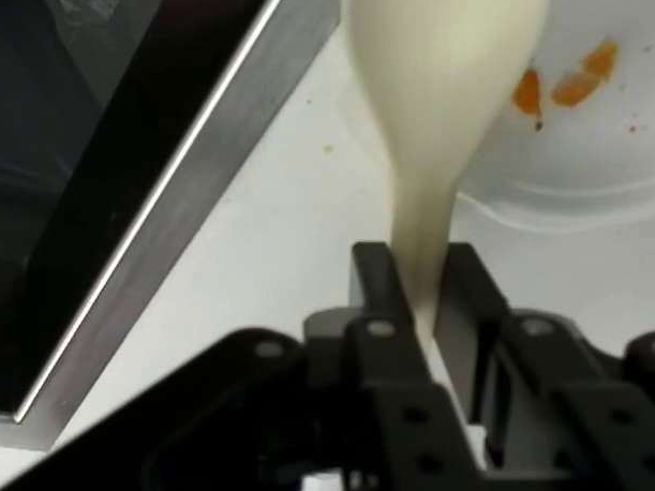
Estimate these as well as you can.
Which of the surface at 609,435 or the surface at 237,63 is the shorter distance from the camera?
The surface at 609,435 sits closer.
Which of the surface at 133,285 or the surface at 457,60 is the shorter distance from the camera?
The surface at 457,60 sits closer.
How far away from the viewer does the surface at 614,189 sit? (in cm)
Approximately 23.6 cm.
distance from camera to the surface at 554,208? (in cm)
Close to 22.9 cm.
